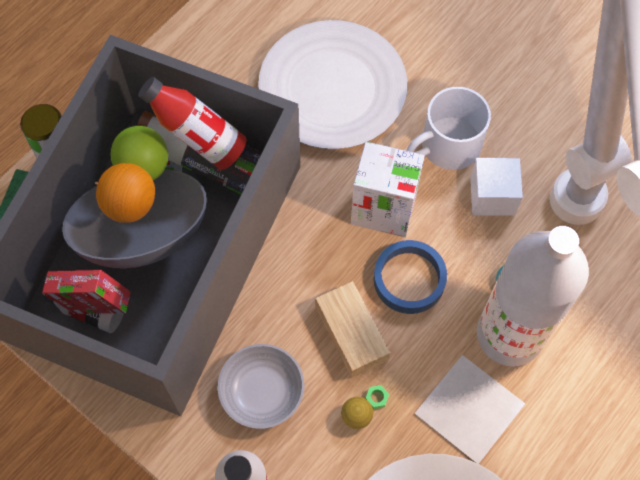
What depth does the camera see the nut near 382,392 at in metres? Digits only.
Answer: 1.3
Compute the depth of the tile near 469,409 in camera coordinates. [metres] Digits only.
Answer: 1.3
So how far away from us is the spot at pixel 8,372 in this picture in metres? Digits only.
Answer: 2.1
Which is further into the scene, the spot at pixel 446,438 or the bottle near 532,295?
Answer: spot at pixel 446,438
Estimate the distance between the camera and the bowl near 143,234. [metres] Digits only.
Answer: 1.3
